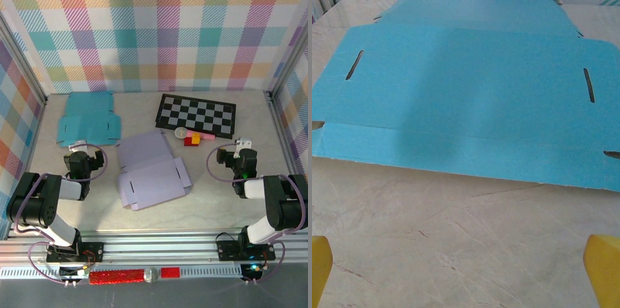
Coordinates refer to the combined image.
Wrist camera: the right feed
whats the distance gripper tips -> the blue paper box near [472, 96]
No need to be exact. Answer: Looks like 0.13 metres.
